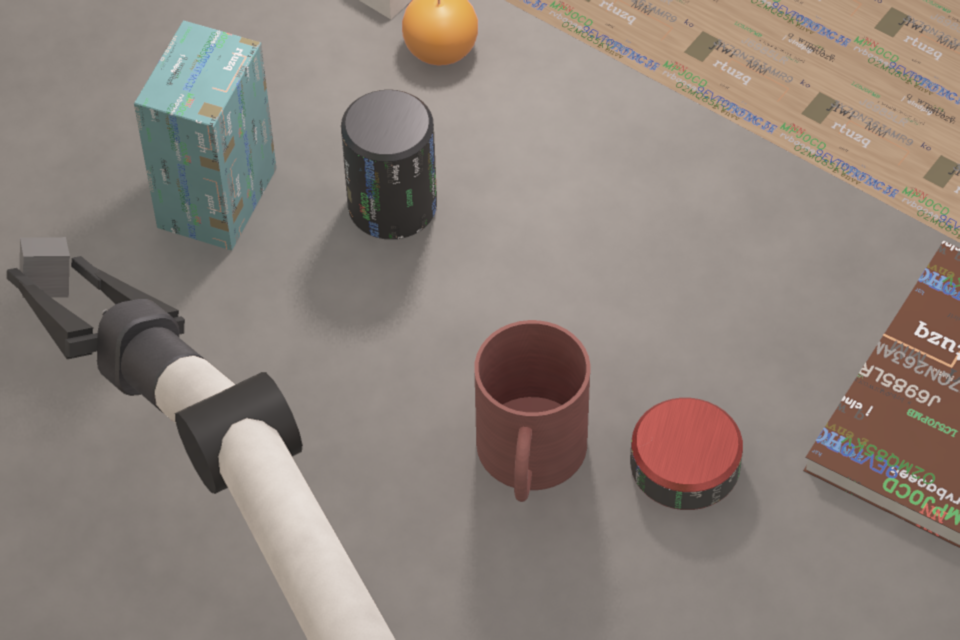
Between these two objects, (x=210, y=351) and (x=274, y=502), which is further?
(x=210, y=351)

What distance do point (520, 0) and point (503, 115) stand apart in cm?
117.6

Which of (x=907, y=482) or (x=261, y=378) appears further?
(x=907, y=482)

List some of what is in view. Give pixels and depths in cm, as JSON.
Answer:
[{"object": "mug", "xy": [532, 384], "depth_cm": 202.0}, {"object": "can", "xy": [389, 164], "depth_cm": 204.6}]

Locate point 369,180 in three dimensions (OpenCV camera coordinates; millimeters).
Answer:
(-88, -111, 2067)

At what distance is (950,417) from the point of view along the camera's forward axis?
78.72 inches

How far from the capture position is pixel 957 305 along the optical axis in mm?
2061

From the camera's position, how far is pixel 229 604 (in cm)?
193.6

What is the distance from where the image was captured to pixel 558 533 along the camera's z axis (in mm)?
1967

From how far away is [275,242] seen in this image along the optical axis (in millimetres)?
2131

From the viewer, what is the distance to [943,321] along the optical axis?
2052 millimetres

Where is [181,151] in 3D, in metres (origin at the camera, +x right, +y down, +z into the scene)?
(-0.234, -0.132, 2.038)

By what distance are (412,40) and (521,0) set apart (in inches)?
46.05

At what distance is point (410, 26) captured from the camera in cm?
220.3

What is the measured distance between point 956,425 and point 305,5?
69.2 centimetres

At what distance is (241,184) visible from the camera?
2099 mm

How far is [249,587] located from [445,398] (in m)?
0.22

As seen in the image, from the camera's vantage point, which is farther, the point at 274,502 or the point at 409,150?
the point at 409,150
